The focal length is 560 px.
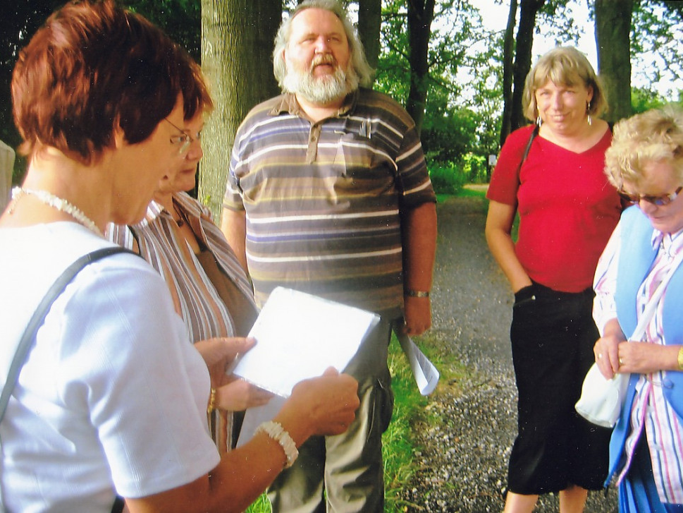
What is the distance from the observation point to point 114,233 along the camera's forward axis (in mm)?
1424

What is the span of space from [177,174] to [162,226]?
16 centimetres

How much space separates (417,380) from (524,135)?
43.2 inches

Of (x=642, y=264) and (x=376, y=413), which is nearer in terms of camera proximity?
(x=642, y=264)

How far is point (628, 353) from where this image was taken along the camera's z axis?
166cm

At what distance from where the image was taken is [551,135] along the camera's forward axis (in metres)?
2.27

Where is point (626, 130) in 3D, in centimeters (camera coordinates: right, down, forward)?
(83, -37, 164)

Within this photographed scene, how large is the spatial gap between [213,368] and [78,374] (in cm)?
67

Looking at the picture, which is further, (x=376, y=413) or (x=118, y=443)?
(x=376, y=413)

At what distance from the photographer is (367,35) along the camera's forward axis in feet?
17.5

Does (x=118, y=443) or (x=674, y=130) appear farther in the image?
(x=674, y=130)

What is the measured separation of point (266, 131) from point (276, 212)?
346mm

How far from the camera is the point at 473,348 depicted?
4581 millimetres

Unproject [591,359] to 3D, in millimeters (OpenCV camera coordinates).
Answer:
(961, 396, 2164)

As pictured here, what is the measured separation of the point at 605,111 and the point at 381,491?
1.85m

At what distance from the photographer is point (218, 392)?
4.57ft

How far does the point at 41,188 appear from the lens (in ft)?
2.85

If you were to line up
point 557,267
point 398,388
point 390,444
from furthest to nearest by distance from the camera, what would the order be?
point 398,388
point 390,444
point 557,267

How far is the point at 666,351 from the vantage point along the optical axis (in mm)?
1573

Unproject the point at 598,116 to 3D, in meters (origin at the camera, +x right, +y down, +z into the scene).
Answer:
(1.04, -0.57, 2.29)

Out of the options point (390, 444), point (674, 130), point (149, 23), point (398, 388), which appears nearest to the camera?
point (149, 23)

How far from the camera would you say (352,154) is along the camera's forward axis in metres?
2.13

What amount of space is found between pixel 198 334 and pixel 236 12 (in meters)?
1.77
